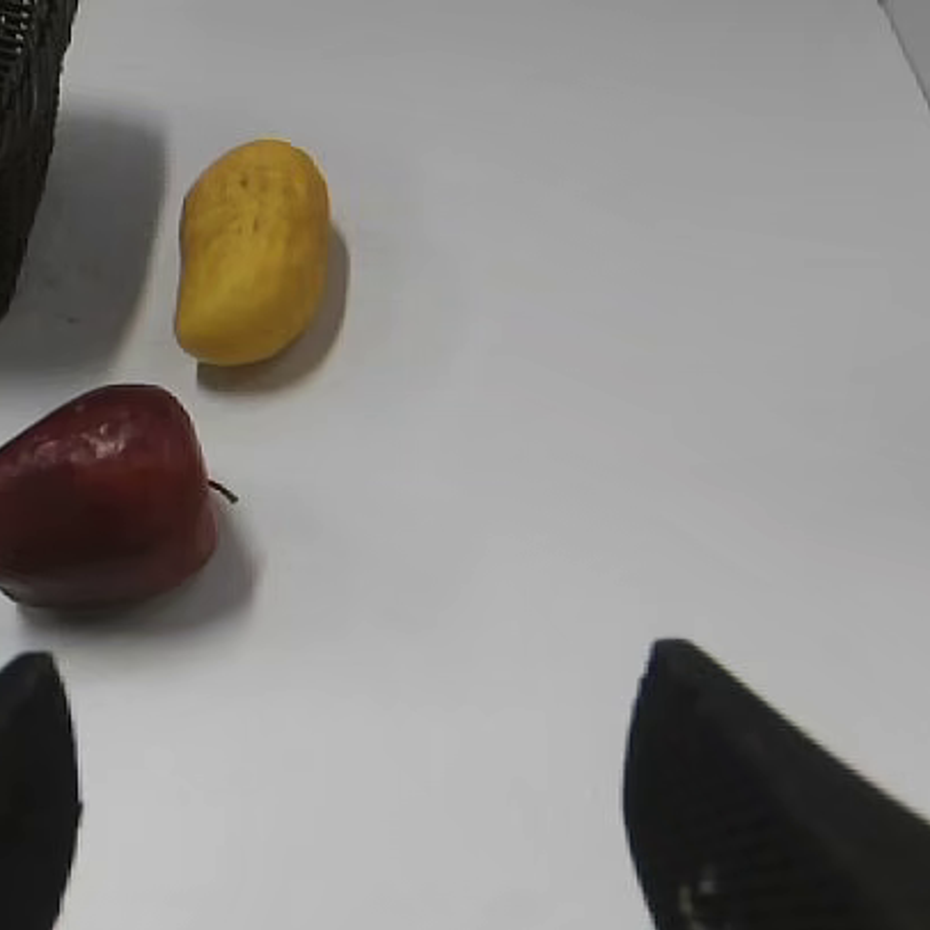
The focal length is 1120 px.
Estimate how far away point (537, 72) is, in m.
0.60
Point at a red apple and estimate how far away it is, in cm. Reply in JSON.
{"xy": [85, 514], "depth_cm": 34.8}
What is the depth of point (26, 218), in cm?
48.2
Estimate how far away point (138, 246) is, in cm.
50.8
